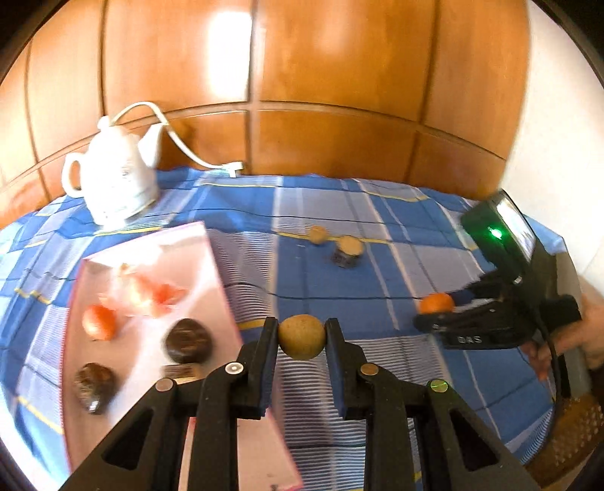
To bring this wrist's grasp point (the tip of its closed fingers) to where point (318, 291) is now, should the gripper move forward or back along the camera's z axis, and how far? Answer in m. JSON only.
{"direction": "forward", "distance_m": 0.124}

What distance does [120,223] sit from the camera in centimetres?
31.2

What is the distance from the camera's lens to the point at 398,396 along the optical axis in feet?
0.204

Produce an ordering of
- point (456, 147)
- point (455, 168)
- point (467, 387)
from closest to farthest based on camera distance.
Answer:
point (467, 387), point (456, 147), point (455, 168)

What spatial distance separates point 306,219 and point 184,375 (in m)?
0.281

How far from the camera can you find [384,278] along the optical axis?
0.278 meters

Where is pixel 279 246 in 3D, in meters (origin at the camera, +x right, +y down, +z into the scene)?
(-0.027, -0.023, 0.301)

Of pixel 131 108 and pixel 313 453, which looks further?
pixel 131 108

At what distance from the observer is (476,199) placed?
0.562 meters

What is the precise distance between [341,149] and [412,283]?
34.5cm

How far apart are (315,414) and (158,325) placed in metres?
0.167

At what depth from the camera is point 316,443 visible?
136 millimetres

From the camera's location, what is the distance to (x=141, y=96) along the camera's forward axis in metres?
0.317

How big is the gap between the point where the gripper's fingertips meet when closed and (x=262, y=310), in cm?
8.8

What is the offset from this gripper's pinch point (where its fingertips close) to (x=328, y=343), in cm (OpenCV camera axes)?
(1.4, 0.4, -2.3)

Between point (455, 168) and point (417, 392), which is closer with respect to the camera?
point (417, 392)

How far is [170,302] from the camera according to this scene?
8.00 inches

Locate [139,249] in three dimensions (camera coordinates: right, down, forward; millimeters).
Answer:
(-211, -19, 252)

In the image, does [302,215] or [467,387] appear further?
[302,215]

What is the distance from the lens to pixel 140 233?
29.6cm

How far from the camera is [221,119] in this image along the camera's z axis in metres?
0.399

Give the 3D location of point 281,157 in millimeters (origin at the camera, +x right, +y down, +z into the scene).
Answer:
(-41, -235, 475)

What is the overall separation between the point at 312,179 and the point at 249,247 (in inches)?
9.83

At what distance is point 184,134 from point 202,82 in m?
0.127

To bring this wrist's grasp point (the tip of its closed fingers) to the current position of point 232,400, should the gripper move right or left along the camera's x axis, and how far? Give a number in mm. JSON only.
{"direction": "left", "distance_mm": 22}

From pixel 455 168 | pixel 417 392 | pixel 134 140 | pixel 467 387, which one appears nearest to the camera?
pixel 417 392

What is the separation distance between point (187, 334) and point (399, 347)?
197 mm
